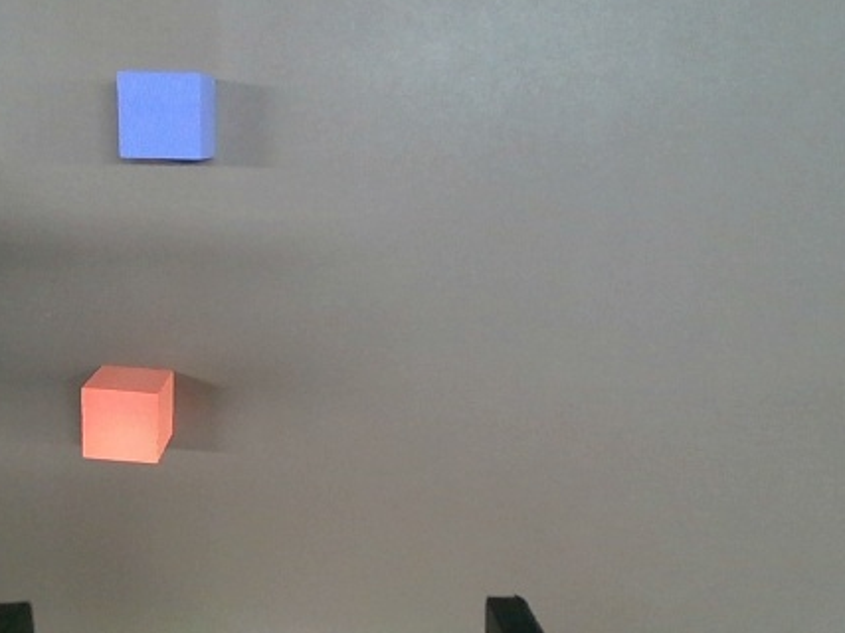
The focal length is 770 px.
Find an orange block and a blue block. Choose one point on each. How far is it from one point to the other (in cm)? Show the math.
Orange block: pixel (129, 400), depth: about 60.9 cm
Blue block: pixel (163, 107), depth: about 54.5 cm
Difference across the image: about 21.8 cm
Depth difference = 60.9 - 54.5 = 6.4 cm
Straight-line distance = sqrt(difference across the image^2 + depth difference^2) = sqrt(21.8^2 + 6.4^2) = 22.7 cm
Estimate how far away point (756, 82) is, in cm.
57.3
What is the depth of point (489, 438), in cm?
66.1
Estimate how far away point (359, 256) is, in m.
0.625
